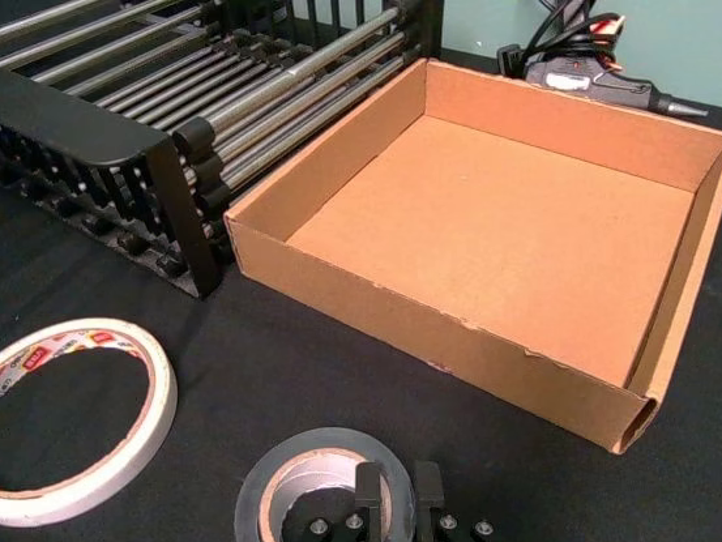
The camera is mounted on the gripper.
**Let me check the distance from the brown box located at (513,231) to the white tape located at (31,508).**
0.258 m

**Measure the width of the brown box from the image.**
0.204 m

**How far into the scene is the white tape located at (31,508), counting from the camera?**
0.185 m

